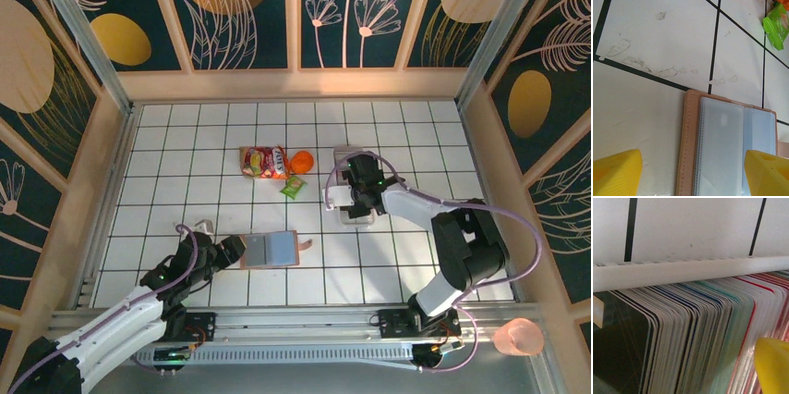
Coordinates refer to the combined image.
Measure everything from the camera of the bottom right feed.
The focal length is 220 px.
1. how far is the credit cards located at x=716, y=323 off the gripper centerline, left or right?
0.017 m to the right
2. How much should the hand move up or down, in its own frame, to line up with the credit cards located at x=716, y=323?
0.022 m up
